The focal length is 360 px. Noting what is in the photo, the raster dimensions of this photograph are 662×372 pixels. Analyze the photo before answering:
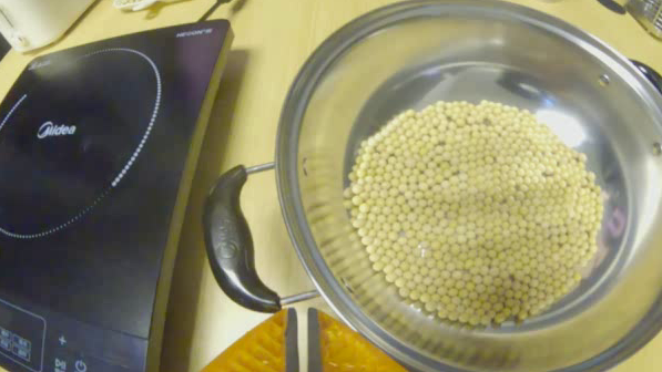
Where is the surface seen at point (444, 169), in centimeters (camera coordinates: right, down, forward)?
(7.9, -1.2, 24.0)

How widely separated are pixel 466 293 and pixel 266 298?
125mm

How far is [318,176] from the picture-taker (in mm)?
207

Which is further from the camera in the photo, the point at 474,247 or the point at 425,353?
the point at 474,247

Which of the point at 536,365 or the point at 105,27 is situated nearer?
the point at 536,365

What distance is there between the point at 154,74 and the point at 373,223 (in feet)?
0.69

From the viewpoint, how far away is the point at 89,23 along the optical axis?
392 millimetres

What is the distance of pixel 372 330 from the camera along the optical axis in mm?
146

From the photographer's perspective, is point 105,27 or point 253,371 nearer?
point 253,371

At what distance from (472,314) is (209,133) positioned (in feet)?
0.81

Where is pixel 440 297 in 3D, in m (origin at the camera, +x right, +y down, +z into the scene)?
(0.068, 0.077, 0.200)

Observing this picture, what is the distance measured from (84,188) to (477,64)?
31.0 centimetres

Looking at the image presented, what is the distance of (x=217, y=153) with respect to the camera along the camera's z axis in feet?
0.87

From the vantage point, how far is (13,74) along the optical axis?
1.190ft

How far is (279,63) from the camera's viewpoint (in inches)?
12.13

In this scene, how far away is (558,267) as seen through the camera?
0.20m

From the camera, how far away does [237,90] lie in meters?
0.29

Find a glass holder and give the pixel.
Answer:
(659, 2)
